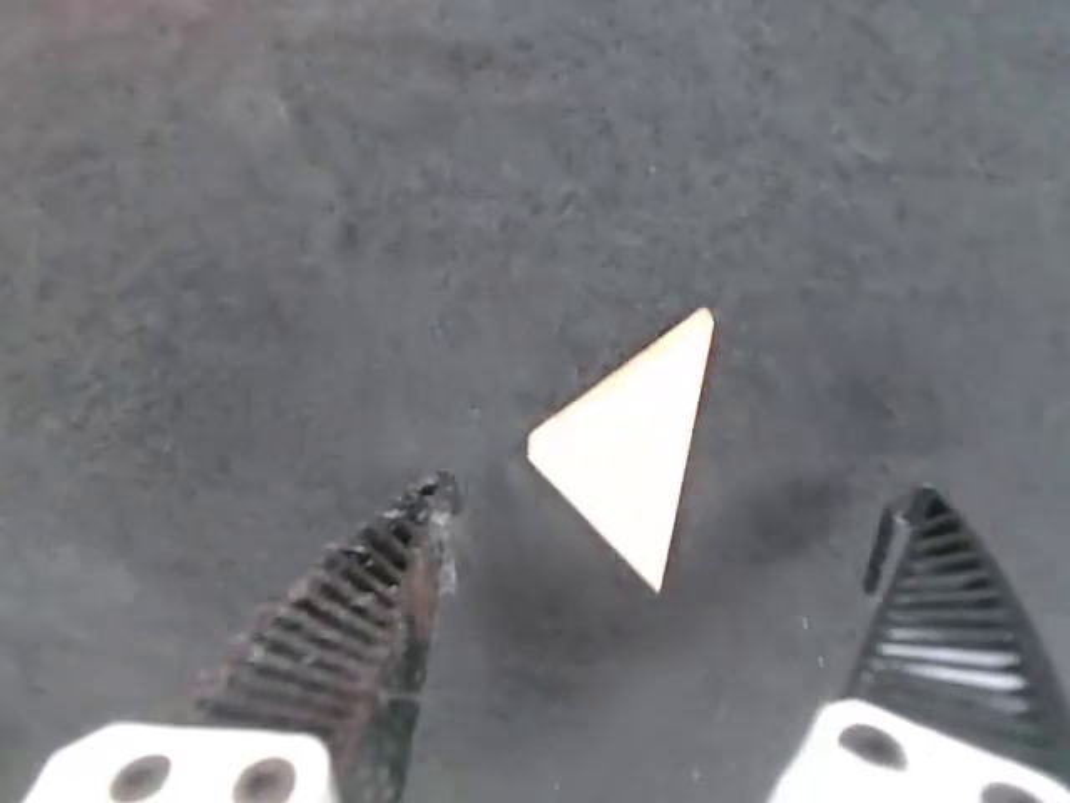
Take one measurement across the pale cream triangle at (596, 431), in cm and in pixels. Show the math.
Real size ≈ 2.7 cm
Edges: (544, 421), (688, 451)
Size in pixels = sqrt((688 - 544)^2 + (451 - 421)^2) = 147 px
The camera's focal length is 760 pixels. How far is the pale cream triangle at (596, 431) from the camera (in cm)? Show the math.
Distance from the camera = focal length * real size / size in pixels = 760 * 2.7 / 147 = 14.0 cm
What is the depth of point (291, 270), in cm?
12.2
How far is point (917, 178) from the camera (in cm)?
11.4
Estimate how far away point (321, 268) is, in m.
0.122
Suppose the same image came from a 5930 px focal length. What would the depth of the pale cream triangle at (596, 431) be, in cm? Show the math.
Distance from the camera = focal length * real size / size in pixels = 5930 * 2.7 / 147 = 108.9 cm
